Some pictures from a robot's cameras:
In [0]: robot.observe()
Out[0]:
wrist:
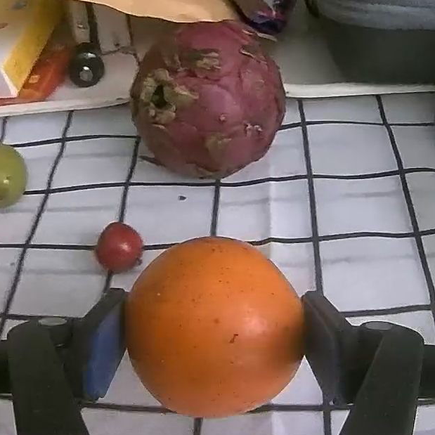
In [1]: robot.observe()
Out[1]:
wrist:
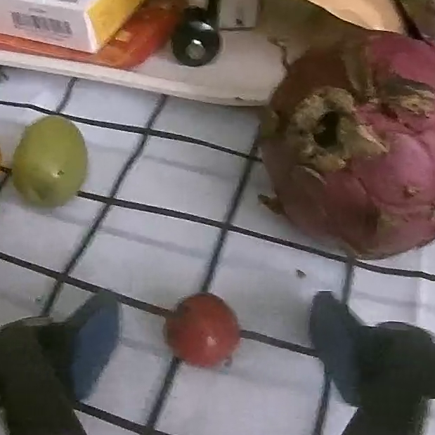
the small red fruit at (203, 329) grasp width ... 2.2 centimetres
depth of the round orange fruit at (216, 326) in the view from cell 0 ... 11.1 centimetres
